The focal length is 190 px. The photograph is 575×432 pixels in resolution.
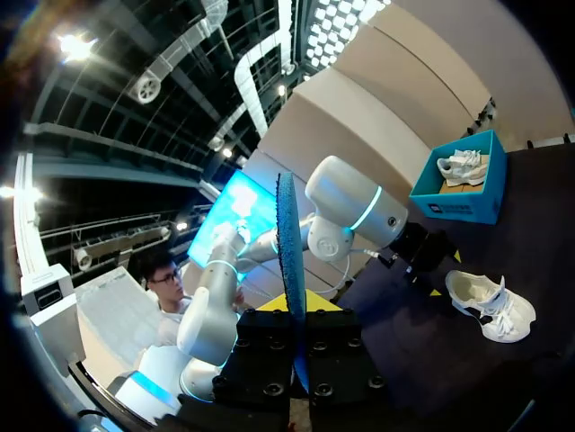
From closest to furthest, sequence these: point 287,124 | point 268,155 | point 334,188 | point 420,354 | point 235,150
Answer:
point 334,188
point 420,354
point 287,124
point 268,155
point 235,150

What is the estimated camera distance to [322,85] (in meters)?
1.536

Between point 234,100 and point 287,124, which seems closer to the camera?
point 287,124

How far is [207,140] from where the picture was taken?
5920 millimetres

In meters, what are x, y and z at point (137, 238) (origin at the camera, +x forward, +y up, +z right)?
(4.842, -0.612, -5.717)

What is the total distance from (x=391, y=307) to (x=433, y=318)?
204mm

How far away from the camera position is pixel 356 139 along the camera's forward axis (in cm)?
155.1

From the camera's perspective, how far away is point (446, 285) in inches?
11.02

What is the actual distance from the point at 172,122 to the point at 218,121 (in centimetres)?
177.0

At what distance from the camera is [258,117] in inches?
233.65

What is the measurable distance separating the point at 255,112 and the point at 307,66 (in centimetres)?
248.2

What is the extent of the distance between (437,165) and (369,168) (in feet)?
3.360

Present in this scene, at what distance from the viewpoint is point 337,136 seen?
5.230 feet

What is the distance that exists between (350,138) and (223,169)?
271.64 inches

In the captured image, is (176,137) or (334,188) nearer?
(334,188)

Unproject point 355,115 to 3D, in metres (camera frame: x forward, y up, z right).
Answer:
(1.565, 1.017, 0.531)

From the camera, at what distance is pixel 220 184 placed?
7325mm

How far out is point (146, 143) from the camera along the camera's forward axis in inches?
151.14

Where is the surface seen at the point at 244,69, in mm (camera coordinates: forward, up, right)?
(3666, 4013, -1462)

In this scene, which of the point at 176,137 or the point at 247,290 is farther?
the point at 176,137

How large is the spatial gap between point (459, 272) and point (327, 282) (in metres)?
1.942

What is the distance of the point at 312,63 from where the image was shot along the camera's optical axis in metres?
4.641

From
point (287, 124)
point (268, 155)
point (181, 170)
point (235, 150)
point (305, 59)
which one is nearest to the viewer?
point (287, 124)
